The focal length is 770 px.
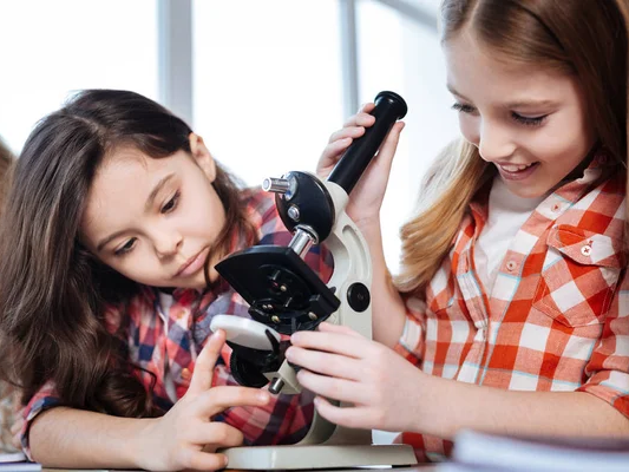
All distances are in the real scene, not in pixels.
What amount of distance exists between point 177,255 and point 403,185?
91.1 inches

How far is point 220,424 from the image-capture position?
93 cm

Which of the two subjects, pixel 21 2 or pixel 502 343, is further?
pixel 21 2

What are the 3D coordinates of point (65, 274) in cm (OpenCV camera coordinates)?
(-41, 6, 128)

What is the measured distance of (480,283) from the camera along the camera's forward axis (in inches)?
45.3

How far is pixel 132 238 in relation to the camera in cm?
124

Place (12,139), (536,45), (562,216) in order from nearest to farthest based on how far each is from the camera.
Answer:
(536,45) → (562,216) → (12,139)

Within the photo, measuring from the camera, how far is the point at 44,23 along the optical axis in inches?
85.4

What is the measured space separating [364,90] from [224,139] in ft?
2.89

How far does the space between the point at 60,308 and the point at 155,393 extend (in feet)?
0.74

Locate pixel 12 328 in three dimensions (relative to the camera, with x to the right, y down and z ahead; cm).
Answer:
(-50, 15, 129)

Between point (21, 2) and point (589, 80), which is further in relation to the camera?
point (21, 2)

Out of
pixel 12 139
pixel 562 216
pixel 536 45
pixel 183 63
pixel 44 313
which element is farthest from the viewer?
pixel 183 63

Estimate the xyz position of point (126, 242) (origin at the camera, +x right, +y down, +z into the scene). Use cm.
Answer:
(-30, 1, 125)

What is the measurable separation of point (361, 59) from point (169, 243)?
2.35m

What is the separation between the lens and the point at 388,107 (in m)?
1.11

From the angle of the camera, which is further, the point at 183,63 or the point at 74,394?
the point at 183,63

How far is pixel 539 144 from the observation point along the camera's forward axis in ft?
3.15

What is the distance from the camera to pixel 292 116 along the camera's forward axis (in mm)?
3088

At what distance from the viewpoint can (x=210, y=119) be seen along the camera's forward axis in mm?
2639

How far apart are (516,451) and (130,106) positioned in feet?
3.40

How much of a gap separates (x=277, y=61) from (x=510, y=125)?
2181mm

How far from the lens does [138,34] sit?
7.58 ft
